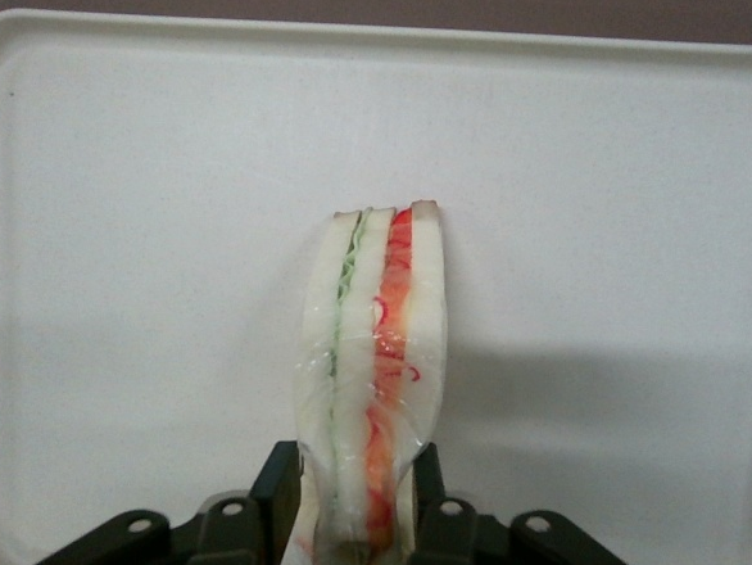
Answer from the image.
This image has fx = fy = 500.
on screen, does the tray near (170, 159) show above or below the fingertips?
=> In the photo, the tray near (170, 159) is above the fingertips.
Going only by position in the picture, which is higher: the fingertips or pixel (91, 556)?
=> The fingertips are higher in the picture.
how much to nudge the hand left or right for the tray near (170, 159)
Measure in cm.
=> Something like 8.9 centimeters to the left.
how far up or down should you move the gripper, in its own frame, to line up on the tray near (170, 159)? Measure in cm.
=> The gripper should go 10.7 centimeters up.
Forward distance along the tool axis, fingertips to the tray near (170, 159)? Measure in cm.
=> 7.9 centimeters.
